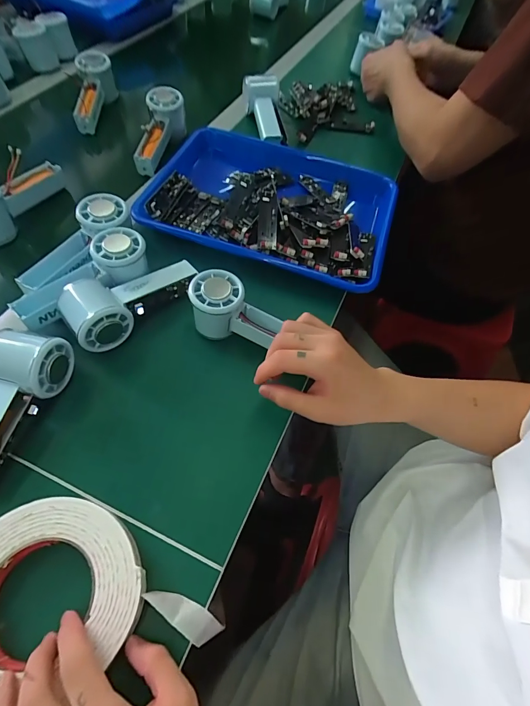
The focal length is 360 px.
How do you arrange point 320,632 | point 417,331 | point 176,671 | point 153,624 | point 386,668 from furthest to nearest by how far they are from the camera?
point 417,331
point 320,632
point 386,668
point 153,624
point 176,671

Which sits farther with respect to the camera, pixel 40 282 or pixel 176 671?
pixel 40 282

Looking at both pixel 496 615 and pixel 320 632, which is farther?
pixel 320 632

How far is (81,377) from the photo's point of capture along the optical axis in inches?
14.57

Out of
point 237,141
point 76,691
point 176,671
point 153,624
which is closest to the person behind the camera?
point 76,691

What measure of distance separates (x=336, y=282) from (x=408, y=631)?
0.356m

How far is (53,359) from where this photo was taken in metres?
0.339

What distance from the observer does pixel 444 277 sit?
0.737 metres

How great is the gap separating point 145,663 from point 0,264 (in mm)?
491

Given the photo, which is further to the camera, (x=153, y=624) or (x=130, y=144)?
(x=130, y=144)

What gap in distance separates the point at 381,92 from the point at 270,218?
41.5 cm

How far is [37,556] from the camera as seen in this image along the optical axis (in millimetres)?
303

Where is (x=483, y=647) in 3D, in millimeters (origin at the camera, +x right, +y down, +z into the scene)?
(160, 216, 265)

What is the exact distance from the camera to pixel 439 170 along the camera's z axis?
1.728 ft

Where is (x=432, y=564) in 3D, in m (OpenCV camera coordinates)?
(0.163, 0.206, 0.352)

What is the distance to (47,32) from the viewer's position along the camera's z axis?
673mm

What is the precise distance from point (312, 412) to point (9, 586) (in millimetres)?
279

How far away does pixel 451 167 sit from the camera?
51.7cm

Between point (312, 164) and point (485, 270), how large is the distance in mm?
415

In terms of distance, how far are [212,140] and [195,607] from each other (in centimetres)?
61.5

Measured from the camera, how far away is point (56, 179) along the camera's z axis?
1.668 feet

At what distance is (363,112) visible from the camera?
2.210 feet

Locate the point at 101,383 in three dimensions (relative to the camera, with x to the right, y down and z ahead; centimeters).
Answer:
(-17.2, 3.3, 38.1)
